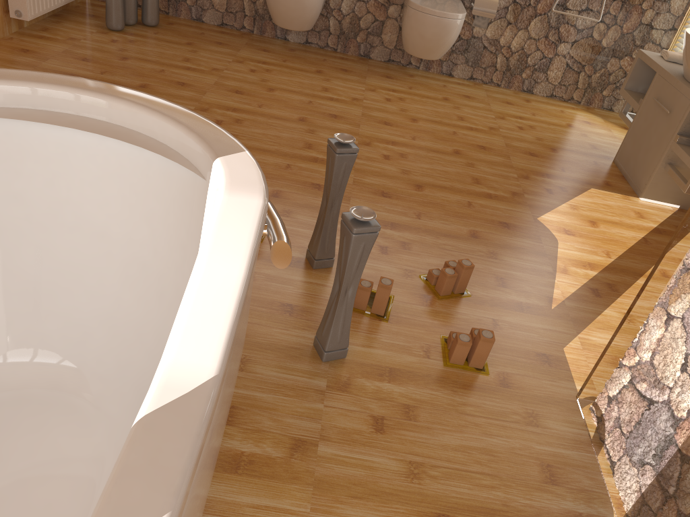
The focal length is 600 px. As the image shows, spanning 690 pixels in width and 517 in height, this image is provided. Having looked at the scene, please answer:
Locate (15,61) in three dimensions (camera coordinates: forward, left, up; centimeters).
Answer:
(302, 167, 100)

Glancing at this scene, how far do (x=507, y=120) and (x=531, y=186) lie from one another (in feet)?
2.99

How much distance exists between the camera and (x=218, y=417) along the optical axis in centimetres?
86

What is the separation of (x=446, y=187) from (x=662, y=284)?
1417mm

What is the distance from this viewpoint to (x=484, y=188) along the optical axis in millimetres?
2860

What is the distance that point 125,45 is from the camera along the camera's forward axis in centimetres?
352

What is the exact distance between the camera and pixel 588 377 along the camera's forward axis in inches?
68.5

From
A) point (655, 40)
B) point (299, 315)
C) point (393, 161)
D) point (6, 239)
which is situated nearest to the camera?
point (6, 239)

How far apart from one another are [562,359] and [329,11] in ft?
9.99

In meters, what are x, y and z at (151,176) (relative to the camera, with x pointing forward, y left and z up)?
(1.28, 0.41, 0.18)

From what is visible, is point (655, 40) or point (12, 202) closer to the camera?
point (12, 202)

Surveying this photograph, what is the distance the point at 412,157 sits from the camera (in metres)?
2.99

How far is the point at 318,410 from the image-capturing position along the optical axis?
61.5 inches

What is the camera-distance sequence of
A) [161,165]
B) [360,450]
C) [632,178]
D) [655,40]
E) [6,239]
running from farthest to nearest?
1. [655,40]
2. [632,178]
3. [360,450]
4. [6,239]
5. [161,165]

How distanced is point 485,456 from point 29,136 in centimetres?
132

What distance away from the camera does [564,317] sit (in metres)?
2.12

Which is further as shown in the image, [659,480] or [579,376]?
[579,376]

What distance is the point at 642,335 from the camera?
1.51 meters

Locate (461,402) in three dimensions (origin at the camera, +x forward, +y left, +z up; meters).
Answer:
(1.69, -0.33, -0.41)

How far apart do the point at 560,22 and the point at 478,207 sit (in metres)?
2.07

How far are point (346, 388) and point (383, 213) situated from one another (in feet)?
3.32

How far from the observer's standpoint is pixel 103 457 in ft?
4.21

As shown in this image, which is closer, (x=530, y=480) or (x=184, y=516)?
(x=184, y=516)
